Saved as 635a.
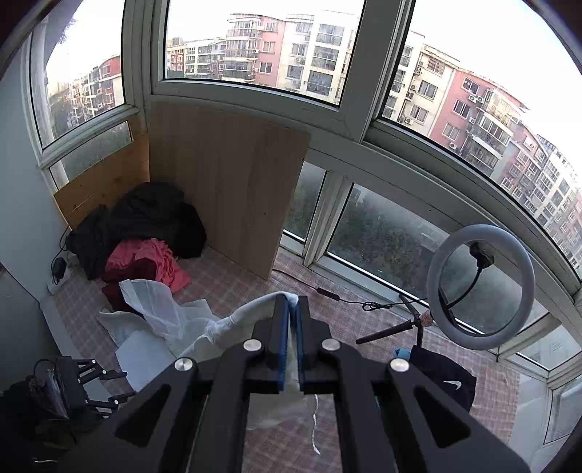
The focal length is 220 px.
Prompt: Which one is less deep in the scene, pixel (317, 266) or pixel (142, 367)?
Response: Pixel (142, 367).

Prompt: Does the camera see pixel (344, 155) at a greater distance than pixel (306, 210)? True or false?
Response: False.

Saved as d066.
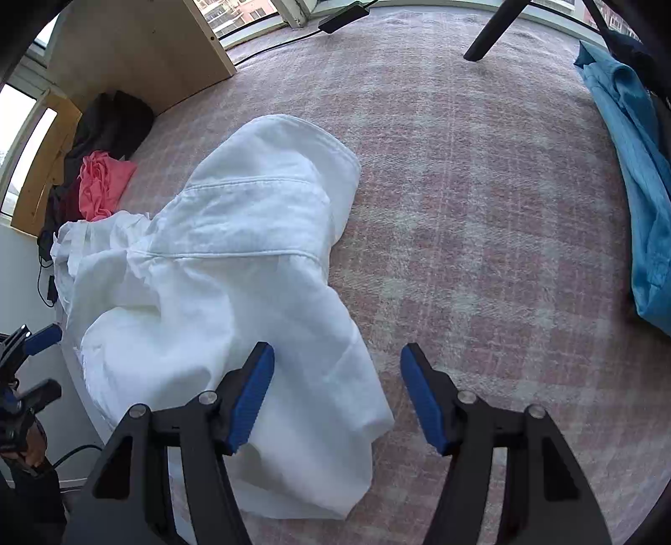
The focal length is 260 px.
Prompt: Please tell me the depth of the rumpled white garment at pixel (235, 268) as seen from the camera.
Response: ~98 millimetres.

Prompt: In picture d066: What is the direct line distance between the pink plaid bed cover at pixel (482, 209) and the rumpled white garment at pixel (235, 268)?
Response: ~114 millimetres.

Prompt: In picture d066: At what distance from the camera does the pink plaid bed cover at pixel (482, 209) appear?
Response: ~105 millimetres.

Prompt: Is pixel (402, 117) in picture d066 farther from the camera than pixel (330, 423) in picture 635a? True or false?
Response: False.

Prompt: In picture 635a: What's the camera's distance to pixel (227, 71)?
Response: ~414 millimetres.

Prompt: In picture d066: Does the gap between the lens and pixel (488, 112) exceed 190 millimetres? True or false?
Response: False.

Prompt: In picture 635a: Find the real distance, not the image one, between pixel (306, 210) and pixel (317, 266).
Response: ~179 millimetres.

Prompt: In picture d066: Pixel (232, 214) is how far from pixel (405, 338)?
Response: ~89 millimetres.

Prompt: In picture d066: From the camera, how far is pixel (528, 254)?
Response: ~93 millimetres.

